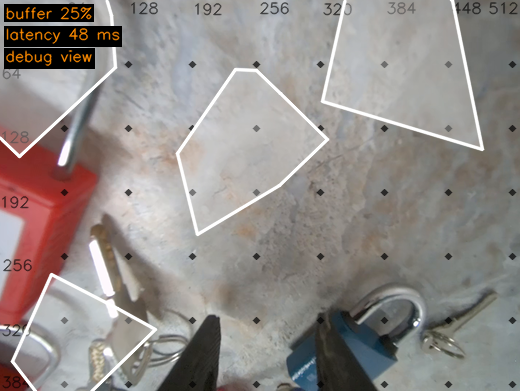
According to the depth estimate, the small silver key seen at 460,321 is 12 centimetres from the camera.
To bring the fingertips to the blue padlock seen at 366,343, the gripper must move 4 centimetres to the right, 1 centimetre down and 0 centimetres forward.
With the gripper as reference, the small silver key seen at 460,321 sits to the right.
